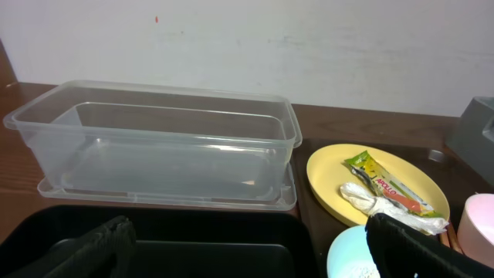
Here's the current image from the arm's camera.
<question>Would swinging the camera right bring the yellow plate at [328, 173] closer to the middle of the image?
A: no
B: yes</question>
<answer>B</answer>
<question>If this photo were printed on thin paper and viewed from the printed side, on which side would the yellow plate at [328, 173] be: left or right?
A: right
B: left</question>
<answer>A</answer>
